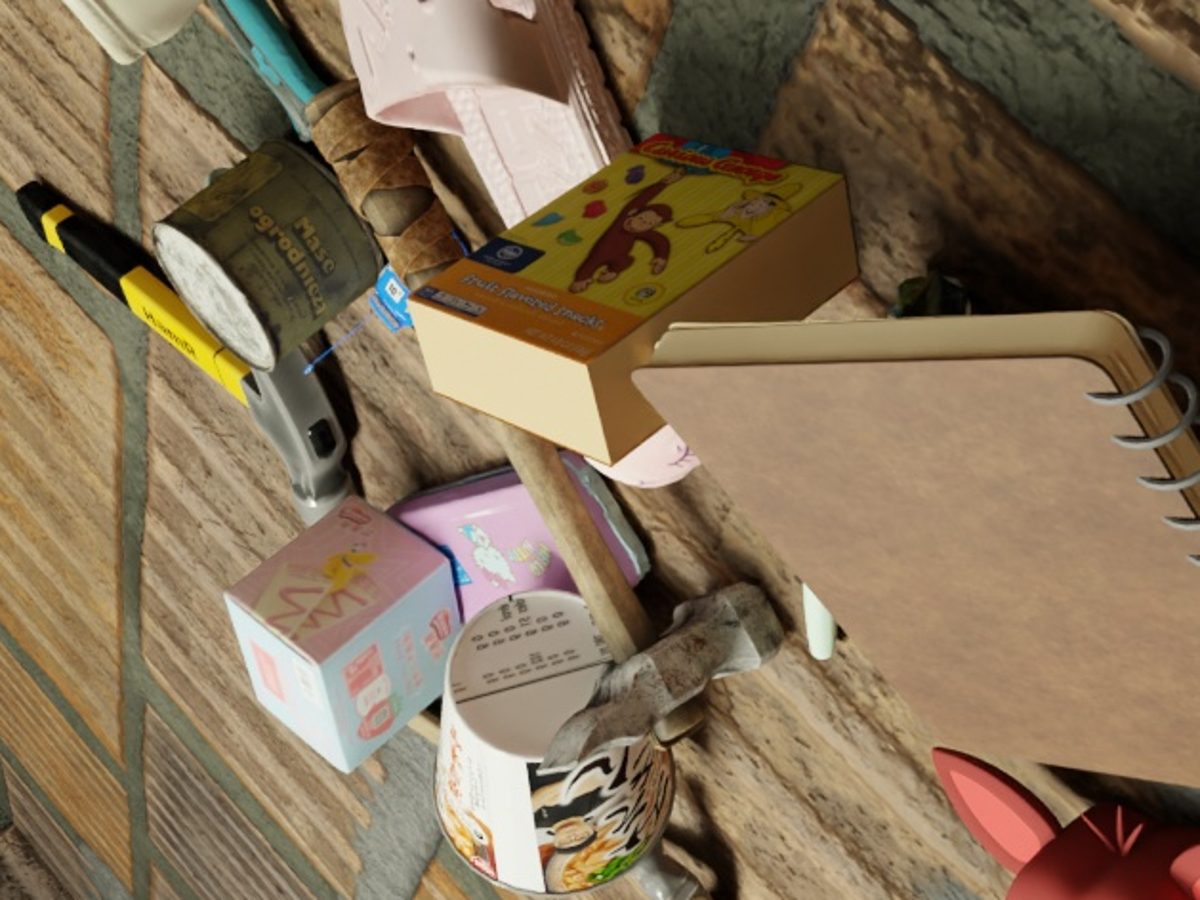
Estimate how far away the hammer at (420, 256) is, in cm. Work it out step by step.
Edge pixels: (335, 88), (700, 724)
Real span across the line of sight ≈ 31.7 cm
Span in pixels = √((700 − 335)² + (724 − 88)²) = 733 px
Focal length ≈ 1750 px
Distance = focal length × real span ÷ span in pixels = 1750 × 31.7 ÷ 733 = 75.7 cm
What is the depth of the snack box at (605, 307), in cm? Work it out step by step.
Edge pixels: (469, 407), (824, 171)
Real span across the line of sight ≈ 14.6 cm
Span in pixels = √((824 − 469)² + (407 − 171)²) = 426 px
Distance = focal length × real span ÷ span in pixels = 1750 × 14.6 ÷ 426 = 60.0 cm
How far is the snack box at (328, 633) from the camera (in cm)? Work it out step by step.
Edge pixels: (261, 705), (443, 554)
Real span across the line of sight ≈ 12.6 cm
Span in pixels = √((443 − 261)² + (705 − 554)²) = 236 px
Distance = focal length × real span ÷ span in pixels = 1750 × 12.6 ÷ 236 = 93.4 cm
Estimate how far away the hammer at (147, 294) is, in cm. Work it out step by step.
Edge pixels: (34, 181), (335, 506)
Real span across the line of sight ≈ 26.6 cm
Span in pixels = √((335 − 34)² + (506 − 181)²) = 443 px
Distance = focal length × real span ÷ span in pixels = 1750 × 26.6 ÷ 443 = 105.1 cm
